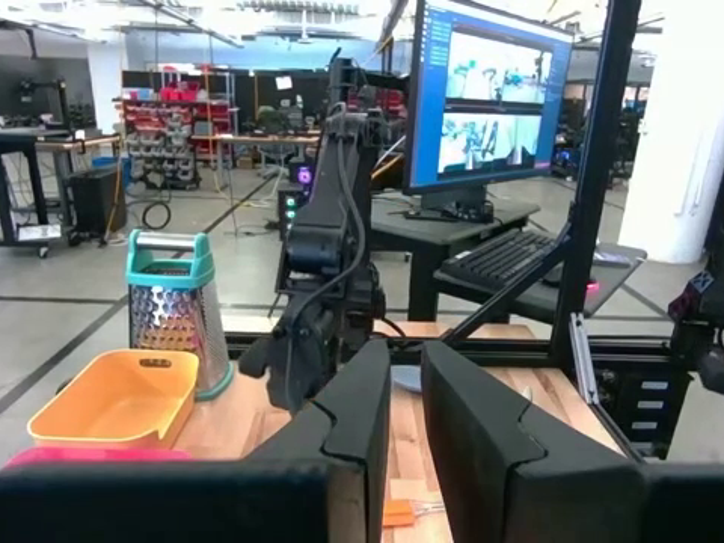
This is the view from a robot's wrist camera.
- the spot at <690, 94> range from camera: 3.00 m
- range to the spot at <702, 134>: 3.03 m
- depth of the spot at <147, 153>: 4.05 m
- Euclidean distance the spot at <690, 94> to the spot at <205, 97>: 3.48 m
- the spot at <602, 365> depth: 0.69 m
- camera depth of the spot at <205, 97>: 4.01 m
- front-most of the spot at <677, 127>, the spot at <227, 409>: The spot at <227, 409>
